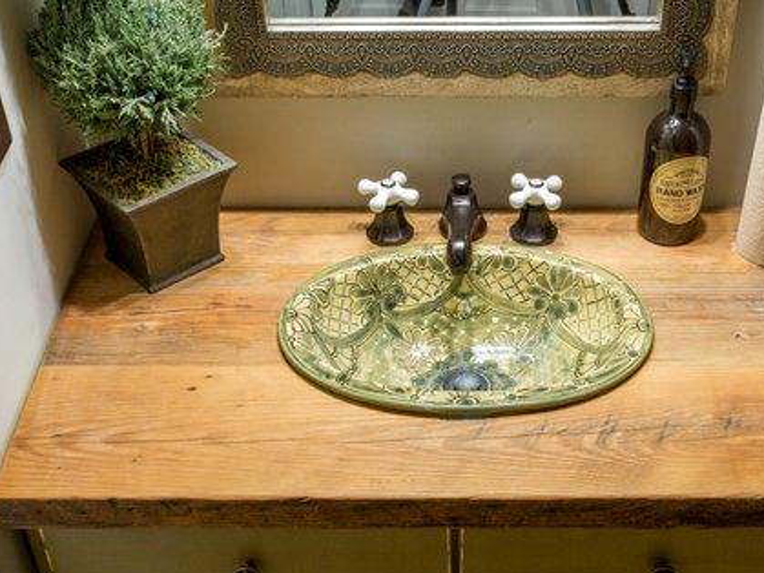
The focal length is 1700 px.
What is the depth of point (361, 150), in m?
1.981
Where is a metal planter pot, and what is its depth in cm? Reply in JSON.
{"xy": [163, 223], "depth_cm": 182.1}
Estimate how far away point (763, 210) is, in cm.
186.2
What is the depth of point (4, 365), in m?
1.691
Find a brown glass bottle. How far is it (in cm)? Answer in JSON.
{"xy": [675, 166], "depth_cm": 186.8}
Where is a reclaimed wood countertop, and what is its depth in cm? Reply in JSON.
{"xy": [609, 457], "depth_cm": 166.4}
